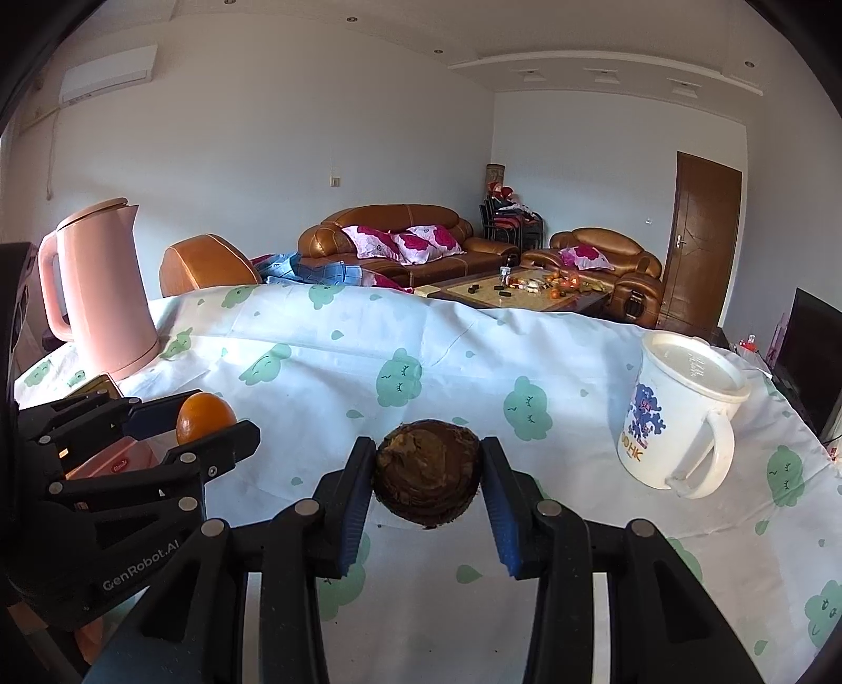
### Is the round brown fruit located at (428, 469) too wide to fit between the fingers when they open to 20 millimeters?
Yep

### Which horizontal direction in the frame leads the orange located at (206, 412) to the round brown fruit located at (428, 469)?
right

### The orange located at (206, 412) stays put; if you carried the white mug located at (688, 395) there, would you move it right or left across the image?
left

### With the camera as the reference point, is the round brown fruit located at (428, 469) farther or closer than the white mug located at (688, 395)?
closer

